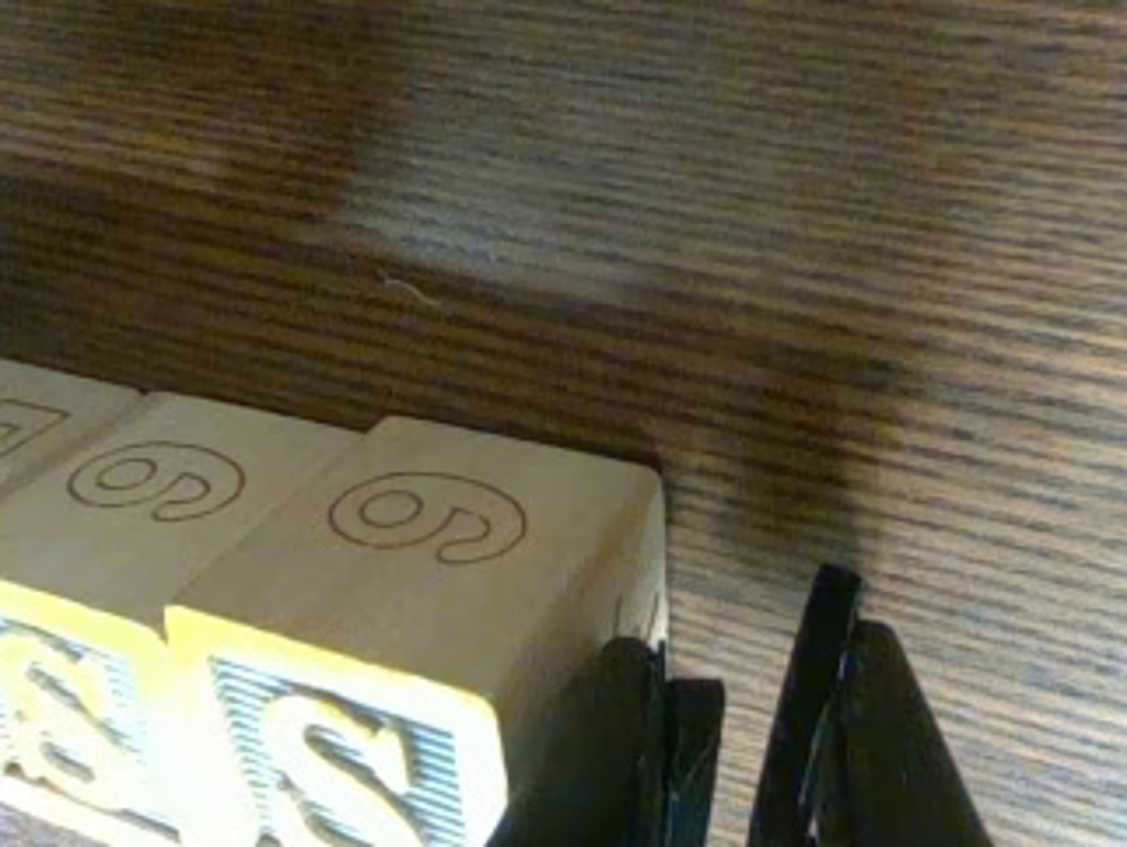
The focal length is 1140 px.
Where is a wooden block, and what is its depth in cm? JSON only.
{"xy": [43, 586], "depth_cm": 9.5}
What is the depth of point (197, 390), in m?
0.123
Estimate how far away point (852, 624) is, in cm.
9.5
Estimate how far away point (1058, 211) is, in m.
0.082
